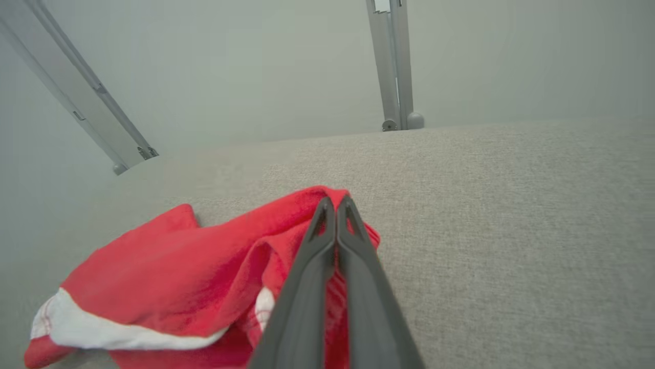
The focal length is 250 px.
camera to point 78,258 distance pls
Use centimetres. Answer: 30.2
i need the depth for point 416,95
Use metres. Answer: 0.596
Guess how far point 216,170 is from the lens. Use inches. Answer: 14.8
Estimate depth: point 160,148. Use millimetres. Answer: 1028
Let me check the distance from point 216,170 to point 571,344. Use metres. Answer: 0.400
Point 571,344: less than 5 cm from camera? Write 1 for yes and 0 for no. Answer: 0
